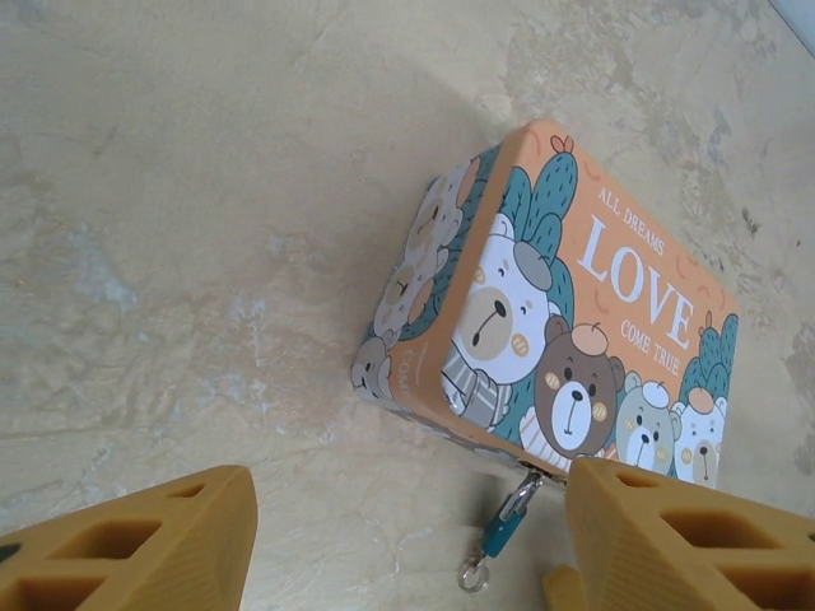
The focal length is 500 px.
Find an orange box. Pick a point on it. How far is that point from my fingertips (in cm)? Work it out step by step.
Where the fingertips would meet: pixel (406, 483), depth ≈ 9.4 cm
Orange box: pixel (548, 330), depth ≈ 19.0 cm
Forward = object depth - fingertip depth = 19.0 - 9.4 = 9.6 cm
Right of the fingertips ≈ 5.5 cm
Down from the fingertips ≈ -2.4 cm
Total distance = √(forward² + right² + down²) = √(9.6² + 5.5² + (-2.4)²) = 11.3 cm
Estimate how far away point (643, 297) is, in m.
0.225
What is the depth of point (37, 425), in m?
0.163
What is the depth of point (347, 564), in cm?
21.4
